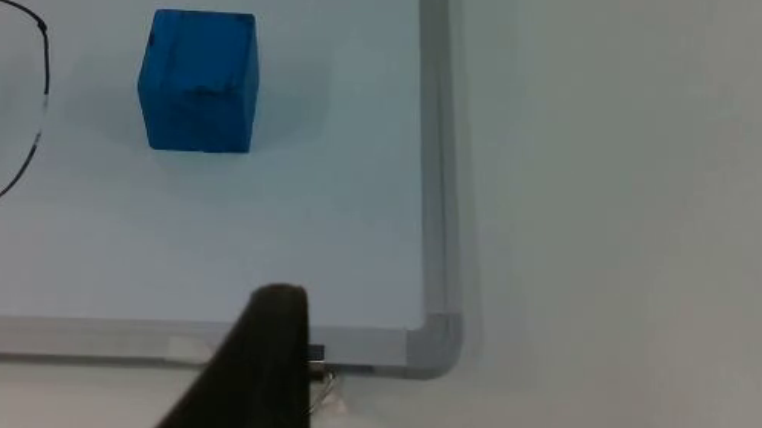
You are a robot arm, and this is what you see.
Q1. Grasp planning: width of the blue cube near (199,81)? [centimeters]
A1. Approx. 5.8 cm

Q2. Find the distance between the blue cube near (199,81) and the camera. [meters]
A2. Approx. 0.425 m

